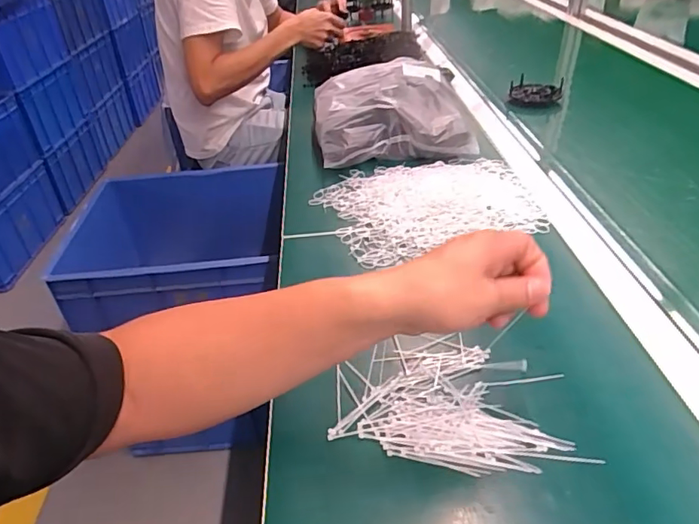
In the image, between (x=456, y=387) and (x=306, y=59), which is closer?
(x=456, y=387)

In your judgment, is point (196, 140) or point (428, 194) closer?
point (428, 194)

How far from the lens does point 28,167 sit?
1.844m

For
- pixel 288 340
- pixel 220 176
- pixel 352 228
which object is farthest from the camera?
pixel 220 176

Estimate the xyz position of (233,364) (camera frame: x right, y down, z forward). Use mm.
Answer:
(-86, 75, 370)

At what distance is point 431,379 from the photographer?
18.49 inches

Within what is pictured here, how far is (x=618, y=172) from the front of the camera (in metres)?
0.774

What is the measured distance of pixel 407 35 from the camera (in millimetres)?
1217

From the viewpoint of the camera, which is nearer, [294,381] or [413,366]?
[294,381]

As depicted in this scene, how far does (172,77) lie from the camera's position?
1263 mm

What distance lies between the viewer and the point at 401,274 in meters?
0.360

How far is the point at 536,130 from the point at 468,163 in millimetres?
249

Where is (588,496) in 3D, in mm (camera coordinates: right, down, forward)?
(170, 167, 380)

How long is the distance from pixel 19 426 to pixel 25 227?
1927 millimetres

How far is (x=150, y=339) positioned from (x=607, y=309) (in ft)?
1.490

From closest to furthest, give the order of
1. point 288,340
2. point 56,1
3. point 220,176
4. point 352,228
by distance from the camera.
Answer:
point 288,340
point 352,228
point 220,176
point 56,1

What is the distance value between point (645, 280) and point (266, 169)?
2.883ft

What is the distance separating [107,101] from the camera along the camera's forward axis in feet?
8.250

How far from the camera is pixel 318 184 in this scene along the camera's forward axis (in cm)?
79.0

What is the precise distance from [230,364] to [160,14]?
3.614 ft

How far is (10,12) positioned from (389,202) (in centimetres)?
176.6

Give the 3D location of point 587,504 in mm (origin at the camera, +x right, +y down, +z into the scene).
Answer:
(167, 171, 375)

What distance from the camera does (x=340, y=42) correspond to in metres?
1.241
